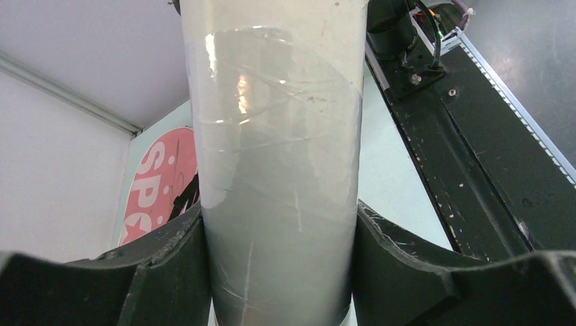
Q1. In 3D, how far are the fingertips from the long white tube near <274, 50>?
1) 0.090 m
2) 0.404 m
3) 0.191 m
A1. 1

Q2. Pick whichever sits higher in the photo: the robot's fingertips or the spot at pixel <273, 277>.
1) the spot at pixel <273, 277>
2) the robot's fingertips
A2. 2

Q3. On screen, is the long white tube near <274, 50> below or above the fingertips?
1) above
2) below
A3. 1

